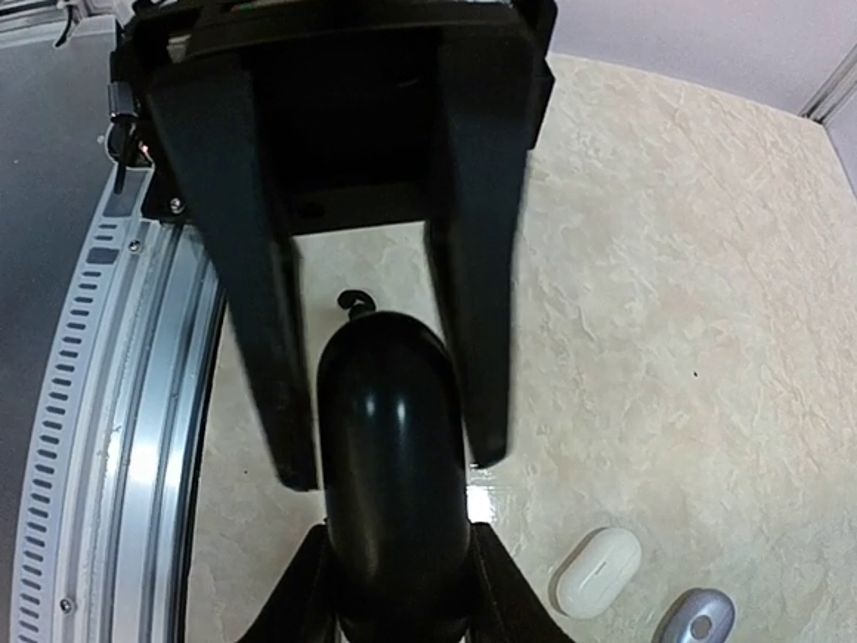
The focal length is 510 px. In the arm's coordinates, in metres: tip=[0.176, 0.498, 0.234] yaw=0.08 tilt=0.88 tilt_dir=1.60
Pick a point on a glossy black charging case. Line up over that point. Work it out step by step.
Glossy black charging case: pixel (386, 444)
Spot straight below the gripper: (401, 546)
Gap right in the image: about -0.005 m
Gap up in the image: about 0.017 m
Image right, in the arm's axes = (cos(yaw), sin(yaw)) = (cos(0.08), sin(0.08)) = (0.997, 0.080)
Image up, in the arm's axes = (-sin(yaw), cos(yaw)) = (-0.080, 0.997)
Move = gap right * image right + gap up * image up = -0.005 * (0.997, 0.080) + 0.017 * (-0.080, 0.997) = (-0.006, 0.017) m
Goal = tip + move = (0.176, 0.498) + (-0.006, 0.017) = (0.170, 0.515) m
Length of the move = sqrt((-0.006)^2 + 0.017^2) = 0.018 m
Lined up already (within 0.02 m)? 0.018 < 0.02, so yes
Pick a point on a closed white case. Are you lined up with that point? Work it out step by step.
Closed white case: pixel (597, 572)
Spot straight below the gripper: (401, 546)
Gap right in the image: about 0.137 m
Gap up in the image: about -0.042 m
Image right, in the arm's axes = (cos(yaw), sin(yaw)) = (cos(0.08), sin(0.08)) = (0.997, 0.080)
Image up, in the arm's axes = (-sin(yaw), cos(yaw)) = (-0.080, 0.997)
Move = gap right * image right + gap up * image up = 0.137 * (0.997, 0.080) + (-0.042) * (-0.080, 0.997) = (0.140, -0.031) m
Goal = tip + move = (0.176, 0.498) + (0.140, -0.031) = (0.316, 0.467) m
Length of the move = sqrt(0.140^2 + (-0.031)^2) = 0.143 m
Lined up (within 0.02 m)? 0.143 >= 0.02, so no
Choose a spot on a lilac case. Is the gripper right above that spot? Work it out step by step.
Lilac case: pixel (695, 617)
Spot straight below the gripper: (401, 546)
Gap right in the image: about 0.211 m
Gap up in the image: about -0.089 m
Image right, in the arm's axes = (cos(yaw), sin(yaw)) = (cos(0.08), sin(0.08)) = (0.997, 0.080)
Image up, in the arm's axes = (-sin(yaw), cos(yaw)) = (-0.080, 0.997)
Move = gap right * image right + gap up * image up = 0.211 * (0.997, 0.080) + (-0.089) * (-0.080, 0.997) = (0.217, -0.072) m
Goal = tip + move = (0.176, 0.498) + (0.217, -0.072) = (0.393, 0.426) m
Length of the move = sqrt(0.217^2 + (-0.072)^2) = 0.229 m
Lined up (within 0.02 m)? 0.229 >= 0.02, so no
